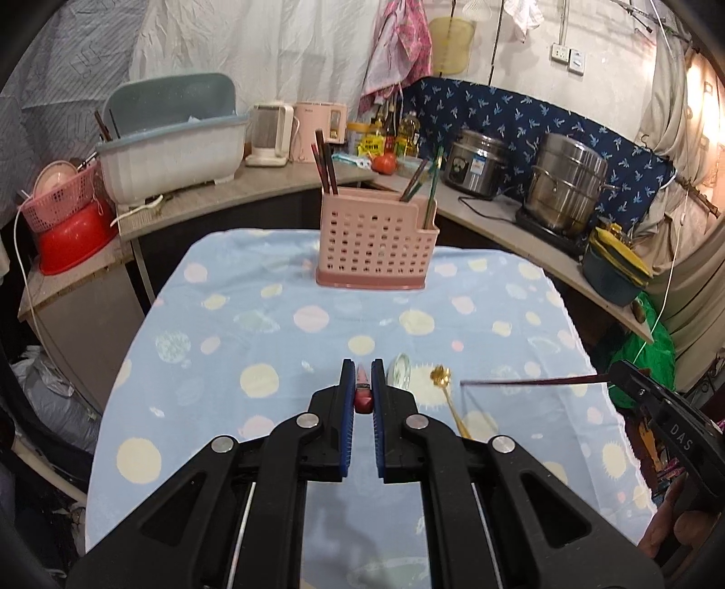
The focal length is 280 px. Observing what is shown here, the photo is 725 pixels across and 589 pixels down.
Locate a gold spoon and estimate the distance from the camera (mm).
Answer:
(443, 383), 325 mm

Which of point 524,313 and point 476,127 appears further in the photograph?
point 476,127

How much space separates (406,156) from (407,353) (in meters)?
1.013

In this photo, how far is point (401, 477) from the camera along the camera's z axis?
0.202 feet

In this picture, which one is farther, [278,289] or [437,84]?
[437,84]

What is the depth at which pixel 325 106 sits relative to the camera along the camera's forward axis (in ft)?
2.657

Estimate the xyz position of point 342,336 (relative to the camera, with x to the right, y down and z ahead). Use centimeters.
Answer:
(-2.7, 5.7, 36.9)

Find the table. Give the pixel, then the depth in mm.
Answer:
(254, 326), 353 mm

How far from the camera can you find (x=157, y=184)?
19.11 inches

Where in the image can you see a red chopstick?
(364, 393)

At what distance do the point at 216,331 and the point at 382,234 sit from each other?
0.897ft

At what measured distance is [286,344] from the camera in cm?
34.3

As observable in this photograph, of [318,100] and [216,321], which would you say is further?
[318,100]

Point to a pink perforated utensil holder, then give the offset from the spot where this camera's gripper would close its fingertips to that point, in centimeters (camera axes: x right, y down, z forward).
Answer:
(376, 245), offset (2.2, -10.9, 28.6)

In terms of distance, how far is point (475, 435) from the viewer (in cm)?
27.2

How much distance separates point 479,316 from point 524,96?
115.6cm

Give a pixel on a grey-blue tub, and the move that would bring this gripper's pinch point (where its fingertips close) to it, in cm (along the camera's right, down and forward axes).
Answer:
(172, 145), offset (-42.6, -36.9, 32.2)

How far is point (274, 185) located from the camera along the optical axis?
26.15 inches

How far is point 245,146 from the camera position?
0.852 metres

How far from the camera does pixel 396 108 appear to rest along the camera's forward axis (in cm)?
111.6

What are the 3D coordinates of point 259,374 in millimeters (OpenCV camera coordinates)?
(-120, 93, 300)

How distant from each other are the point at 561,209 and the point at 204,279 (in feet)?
3.297
